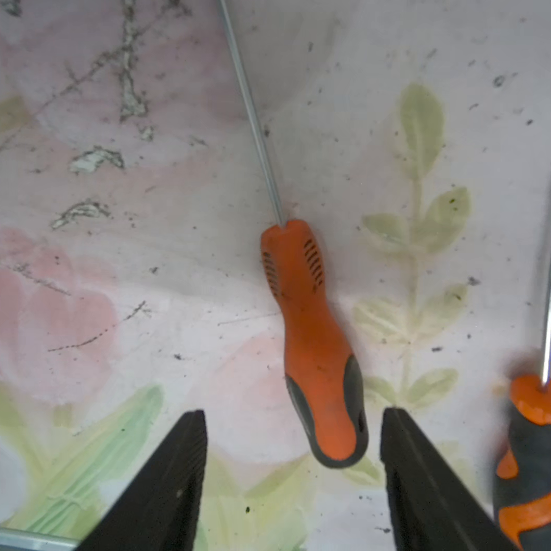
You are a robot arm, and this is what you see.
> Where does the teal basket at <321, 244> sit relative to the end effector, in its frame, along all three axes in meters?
I'd need a view that shows the teal basket, and this one doesn't.
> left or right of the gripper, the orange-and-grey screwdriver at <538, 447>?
right
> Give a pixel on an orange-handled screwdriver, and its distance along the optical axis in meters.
<314, 350>, 0.111 m
